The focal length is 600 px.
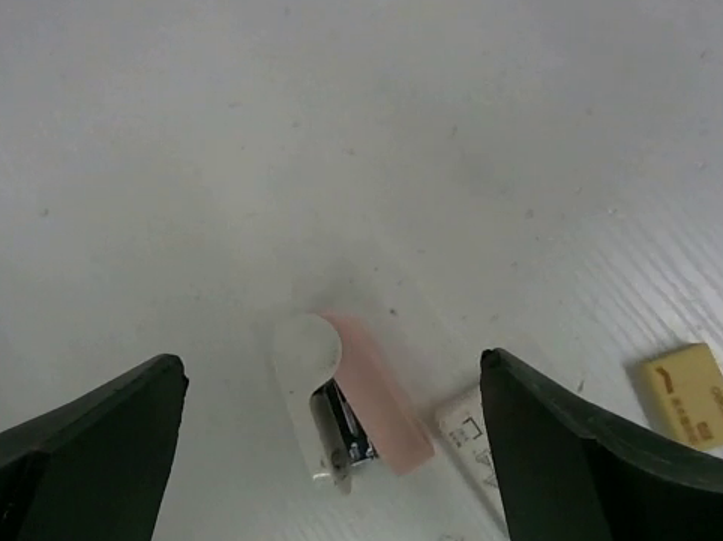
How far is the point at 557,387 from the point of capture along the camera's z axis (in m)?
0.11

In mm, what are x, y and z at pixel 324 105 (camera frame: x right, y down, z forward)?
(-15, -68, 246)

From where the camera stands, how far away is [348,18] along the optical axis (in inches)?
9.80

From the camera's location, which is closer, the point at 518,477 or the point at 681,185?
the point at 518,477

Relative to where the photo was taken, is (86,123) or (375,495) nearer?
(375,495)

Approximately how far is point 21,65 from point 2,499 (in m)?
0.27

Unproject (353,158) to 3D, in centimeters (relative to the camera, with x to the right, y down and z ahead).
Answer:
(-0.3, -4.5, 24.1)

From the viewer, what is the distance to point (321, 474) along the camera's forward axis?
215 mm

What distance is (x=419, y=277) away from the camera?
0.752 ft

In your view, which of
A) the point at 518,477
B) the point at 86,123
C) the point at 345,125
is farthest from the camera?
the point at 86,123

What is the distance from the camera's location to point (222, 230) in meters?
0.25

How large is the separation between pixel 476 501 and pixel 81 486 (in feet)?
0.52

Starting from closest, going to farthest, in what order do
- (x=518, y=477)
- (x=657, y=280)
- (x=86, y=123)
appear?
(x=518, y=477) < (x=657, y=280) < (x=86, y=123)

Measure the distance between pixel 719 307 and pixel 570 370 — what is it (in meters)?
0.06

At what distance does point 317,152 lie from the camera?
24.4 cm

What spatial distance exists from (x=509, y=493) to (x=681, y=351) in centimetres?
10.7

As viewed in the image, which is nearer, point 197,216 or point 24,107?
point 197,216

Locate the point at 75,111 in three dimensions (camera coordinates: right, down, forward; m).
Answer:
(-0.131, -0.073, 0.269)

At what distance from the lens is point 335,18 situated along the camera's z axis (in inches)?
9.84

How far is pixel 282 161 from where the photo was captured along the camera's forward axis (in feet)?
0.81

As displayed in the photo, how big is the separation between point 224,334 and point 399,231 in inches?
3.26

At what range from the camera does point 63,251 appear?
261 mm

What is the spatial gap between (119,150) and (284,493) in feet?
0.54
